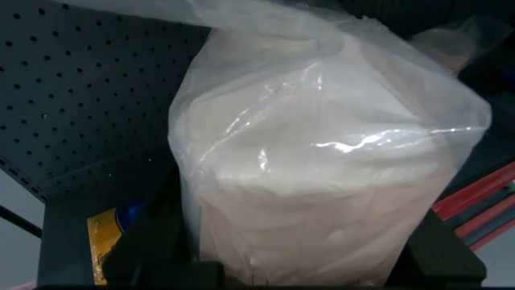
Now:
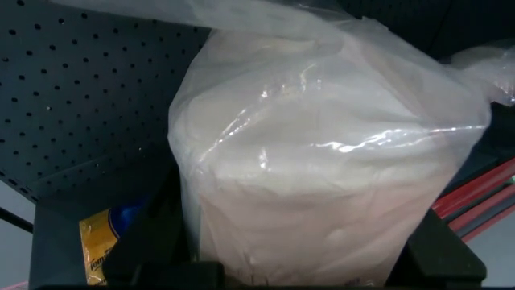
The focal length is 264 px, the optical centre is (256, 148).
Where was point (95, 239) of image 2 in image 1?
[102, 236]
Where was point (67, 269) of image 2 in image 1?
[75, 265]
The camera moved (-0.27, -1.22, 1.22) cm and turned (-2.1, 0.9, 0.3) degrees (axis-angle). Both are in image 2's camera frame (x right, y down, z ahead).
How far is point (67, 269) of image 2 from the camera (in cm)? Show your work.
Match in image 1: (75, 265)
Lens distortion: small
With the camera's turn undone = (75, 265) rotated by (2.1, -0.9, -0.3) degrees = (72, 256)
Disparity in y = 256 - 269 = -13 px
Pixels from centre = 256 - 148 = 108 px
Depth = (focal length * move down - pixels from centre * move ahead) / disparity = (264 * (-1.22) - 108 * 1.22) / (-13) = (-322.08 - 131.76) / (-13) = -453.84 / (-13) = 34.9 cm
